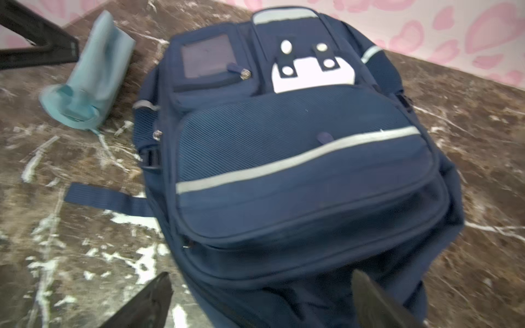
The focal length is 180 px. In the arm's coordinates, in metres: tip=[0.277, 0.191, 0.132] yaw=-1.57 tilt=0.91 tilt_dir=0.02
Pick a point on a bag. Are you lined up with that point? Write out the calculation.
Bag: at (284, 159)
Where the gripper would land if it went straight down: (260, 264)
Error right in the picture ≈ 0.023 m
Error up in the picture ≈ 0.084 m
Picture right, in the arm's axes = (cos(yaw), sin(yaw)) = (cos(-1.57), sin(-1.57)) = (0.001, -1.000)
Picture up, in the arm's axes = (-sin(yaw), cos(yaw)) = (1.000, 0.001)
Move = error right × picture right + error up × picture up = 0.023 × (0.001, -1.000) + 0.084 × (1.000, 0.001) = (0.084, -0.023) m
New position = tip + move = (0.277, 0.191) + (0.084, -0.023) = (0.361, 0.168) m
Length of the move = √(0.084² + (-0.023)²) = 0.087 m
Lined up (within 0.02 m)? 0.087 ≥ 0.02, so no
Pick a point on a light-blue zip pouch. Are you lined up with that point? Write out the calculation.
Light-blue zip pouch: at (91, 76)
Where the gripper would land if it went straight down: (260, 264)
Error right in the picture ≈ -0.248 m
Error up in the picture ≈ 0.232 m
Picture right, in the arm's axes = (cos(yaw), sin(yaw)) = (cos(-1.57), sin(-1.57)) = (0.001, -1.000)
Picture up, in the arm's axes = (-sin(yaw), cos(yaw)) = (1.000, 0.001)
Move = error right × picture right + error up × picture up = -0.248 × (0.001, -1.000) + 0.232 × (1.000, 0.001) = (0.232, 0.248) m
New position = tip + move = (0.277, 0.191) + (0.232, 0.248) = (0.509, 0.439) m
Length of the move = √(0.232² + 0.248²) = 0.340 m
Lined up (within 0.02 m)? 0.340 ≥ 0.02, so no
